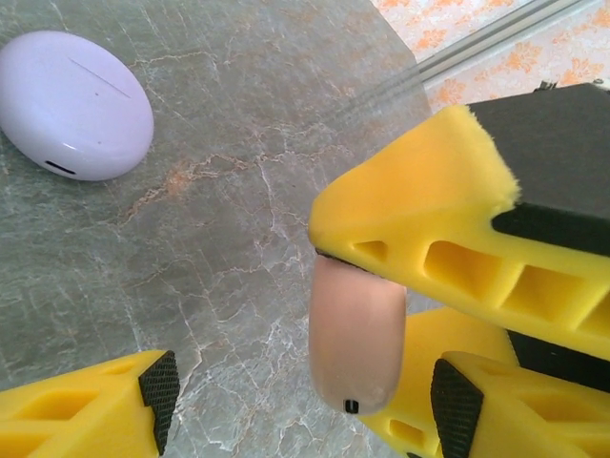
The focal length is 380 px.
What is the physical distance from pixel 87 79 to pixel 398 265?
0.12 metres

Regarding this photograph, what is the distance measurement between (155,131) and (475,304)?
5.78 inches

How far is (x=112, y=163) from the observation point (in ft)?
0.41

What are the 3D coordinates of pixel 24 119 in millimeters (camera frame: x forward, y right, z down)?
(106, -79, -31)

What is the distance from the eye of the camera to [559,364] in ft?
0.25

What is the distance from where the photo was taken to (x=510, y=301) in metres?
0.06

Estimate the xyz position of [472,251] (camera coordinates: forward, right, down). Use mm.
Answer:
(67, 31, 4)

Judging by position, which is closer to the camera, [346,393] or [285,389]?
[346,393]

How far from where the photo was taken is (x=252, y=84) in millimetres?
233

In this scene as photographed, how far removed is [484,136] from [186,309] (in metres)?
0.12

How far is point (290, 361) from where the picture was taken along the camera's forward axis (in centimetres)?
19.0

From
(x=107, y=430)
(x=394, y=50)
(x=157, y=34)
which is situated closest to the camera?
(x=107, y=430)

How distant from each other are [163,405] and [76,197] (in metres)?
0.08

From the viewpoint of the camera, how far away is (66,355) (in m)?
0.11

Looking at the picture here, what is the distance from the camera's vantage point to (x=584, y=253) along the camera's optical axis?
0.05m

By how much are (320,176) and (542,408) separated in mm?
218

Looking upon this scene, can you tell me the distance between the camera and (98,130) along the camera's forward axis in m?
0.12

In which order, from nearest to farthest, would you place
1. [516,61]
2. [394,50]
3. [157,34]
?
[157,34]
[394,50]
[516,61]

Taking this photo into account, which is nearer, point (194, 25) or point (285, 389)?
point (285, 389)

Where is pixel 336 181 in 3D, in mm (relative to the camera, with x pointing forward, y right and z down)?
(82, 8, -11)

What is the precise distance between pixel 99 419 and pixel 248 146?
0.562 feet

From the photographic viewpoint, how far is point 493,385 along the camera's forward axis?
0.226ft

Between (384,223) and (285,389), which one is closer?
(384,223)
